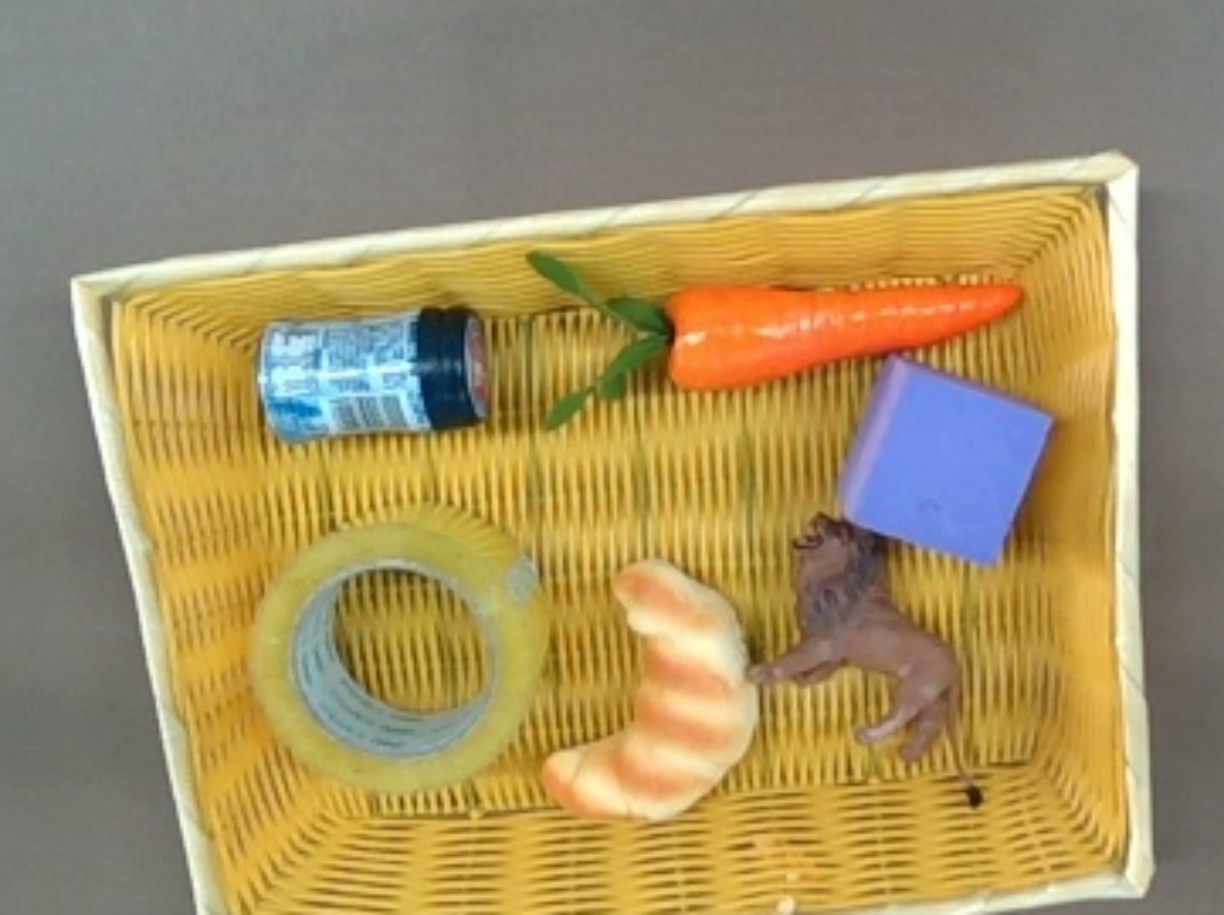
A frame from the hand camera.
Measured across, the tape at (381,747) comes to 4 inches.
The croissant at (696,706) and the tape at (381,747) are 5 inches apart.
